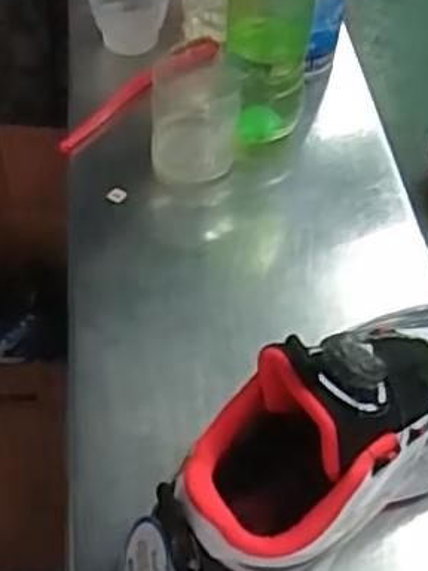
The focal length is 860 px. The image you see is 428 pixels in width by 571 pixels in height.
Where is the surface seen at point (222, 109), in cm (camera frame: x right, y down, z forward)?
(0.5, -11.9, 57.0)

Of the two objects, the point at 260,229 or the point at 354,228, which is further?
the point at 354,228

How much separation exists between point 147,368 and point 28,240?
0.638m

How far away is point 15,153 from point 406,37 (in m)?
0.475

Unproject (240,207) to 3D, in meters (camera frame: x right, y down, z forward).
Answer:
(0.019, -0.058, 0.634)

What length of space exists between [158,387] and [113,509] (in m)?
0.072

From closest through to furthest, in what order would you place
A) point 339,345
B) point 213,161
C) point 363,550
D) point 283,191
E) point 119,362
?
1. point 339,345
2. point 363,550
3. point 119,362
4. point 213,161
5. point 283,191

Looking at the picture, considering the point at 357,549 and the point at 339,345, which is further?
the point at 357,549

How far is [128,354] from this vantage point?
0.523m

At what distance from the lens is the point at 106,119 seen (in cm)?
63.2

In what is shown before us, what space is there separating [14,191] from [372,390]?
30.12 inches

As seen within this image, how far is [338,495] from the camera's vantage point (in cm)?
35.2

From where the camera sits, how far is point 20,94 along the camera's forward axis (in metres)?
1.132

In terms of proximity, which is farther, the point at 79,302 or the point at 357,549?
the point at 79,302

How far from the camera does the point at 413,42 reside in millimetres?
761

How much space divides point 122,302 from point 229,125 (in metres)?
0.140

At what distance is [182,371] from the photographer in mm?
513

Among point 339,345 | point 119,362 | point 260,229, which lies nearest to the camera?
point 339,345

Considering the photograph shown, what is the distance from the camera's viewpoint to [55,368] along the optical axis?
79.4 centimetres

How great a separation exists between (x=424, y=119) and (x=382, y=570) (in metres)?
0.382

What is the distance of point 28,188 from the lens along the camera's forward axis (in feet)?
3.430

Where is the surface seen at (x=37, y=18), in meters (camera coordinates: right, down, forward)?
(-0.229, -0.347, 1.094)

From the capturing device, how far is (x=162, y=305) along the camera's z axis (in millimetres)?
548
